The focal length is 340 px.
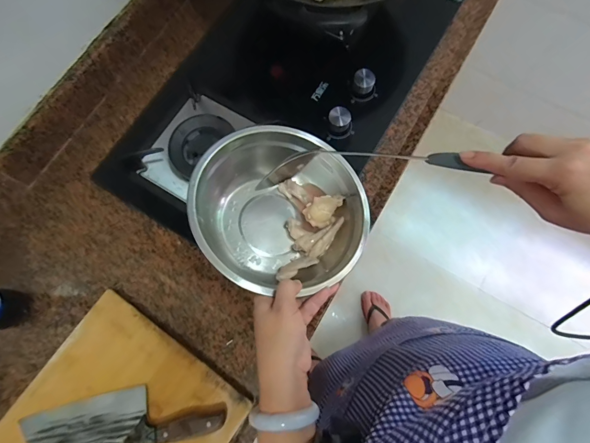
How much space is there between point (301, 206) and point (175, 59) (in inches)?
17.47

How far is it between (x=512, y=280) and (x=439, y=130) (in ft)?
2.303

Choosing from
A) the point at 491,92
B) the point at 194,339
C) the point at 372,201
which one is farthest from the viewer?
the point at 491,92

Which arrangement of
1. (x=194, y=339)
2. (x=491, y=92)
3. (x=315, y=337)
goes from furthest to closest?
(x=491, y=92) > (x=315, y=337) > (x=194, y=339)

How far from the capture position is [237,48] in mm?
722

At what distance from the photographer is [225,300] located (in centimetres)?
56.8

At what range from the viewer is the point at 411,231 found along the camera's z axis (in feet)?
4.834

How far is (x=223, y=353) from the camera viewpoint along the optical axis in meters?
0.540

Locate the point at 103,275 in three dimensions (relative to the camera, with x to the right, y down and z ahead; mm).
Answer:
(-332, 94, 572)

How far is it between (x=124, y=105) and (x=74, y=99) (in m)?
0.086

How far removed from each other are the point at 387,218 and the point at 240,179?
1079 mm

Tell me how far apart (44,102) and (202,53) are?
1.019 feet

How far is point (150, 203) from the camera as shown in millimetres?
598

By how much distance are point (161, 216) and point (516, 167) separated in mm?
526

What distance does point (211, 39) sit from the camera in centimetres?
69.9

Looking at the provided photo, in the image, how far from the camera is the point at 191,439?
483 millimetres

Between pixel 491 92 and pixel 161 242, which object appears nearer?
pixel 161 242

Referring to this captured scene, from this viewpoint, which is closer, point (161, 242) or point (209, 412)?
point (209, 412)

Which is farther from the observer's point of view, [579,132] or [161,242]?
[579,132]

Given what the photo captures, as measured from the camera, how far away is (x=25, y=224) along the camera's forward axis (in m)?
0.599

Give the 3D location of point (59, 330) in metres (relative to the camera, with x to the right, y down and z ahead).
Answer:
(-0.392, 0.181, 0.550)

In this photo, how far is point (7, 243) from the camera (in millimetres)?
586

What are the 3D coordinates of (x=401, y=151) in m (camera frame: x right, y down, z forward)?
(0.200, -0.132, 0.641)
